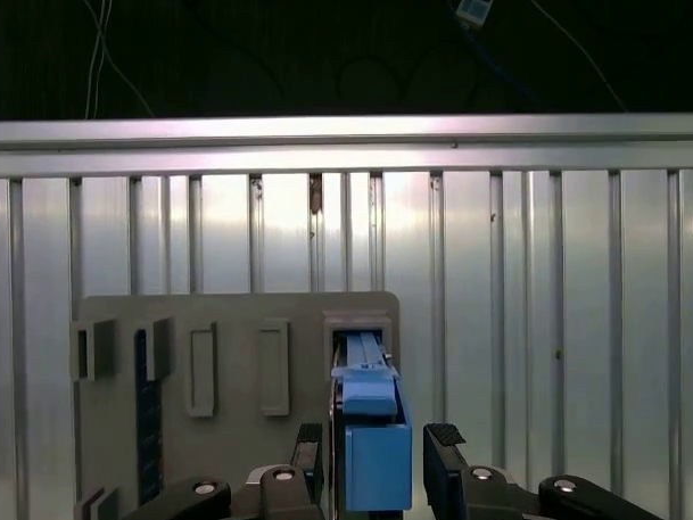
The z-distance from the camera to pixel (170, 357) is 28.7 centimeters.
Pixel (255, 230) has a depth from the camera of 30.5 centimeters.
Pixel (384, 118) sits 30.2 centimeters from the camera.
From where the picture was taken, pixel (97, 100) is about 112.4 centimeters away.
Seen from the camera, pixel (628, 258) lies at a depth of 30.3 centimeters.
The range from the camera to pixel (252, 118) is 30.1 centimeters.
